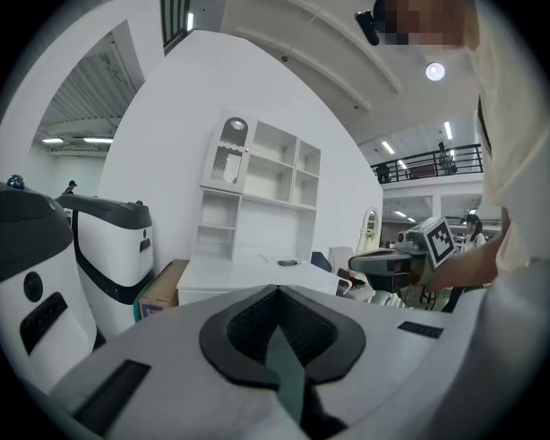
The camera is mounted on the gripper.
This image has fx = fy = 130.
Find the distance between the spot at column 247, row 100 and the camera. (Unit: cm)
That's 113.6 cm.
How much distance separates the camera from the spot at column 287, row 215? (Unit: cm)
Maybe 137.6 cm.
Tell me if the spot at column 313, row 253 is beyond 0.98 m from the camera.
Yep
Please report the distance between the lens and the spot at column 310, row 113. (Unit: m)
The camera is 1.479 m from the spot at column 310, row 113.
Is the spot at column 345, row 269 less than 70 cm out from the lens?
Nope
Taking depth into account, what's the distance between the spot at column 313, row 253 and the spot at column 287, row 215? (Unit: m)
Somewhere around 0.563 m.
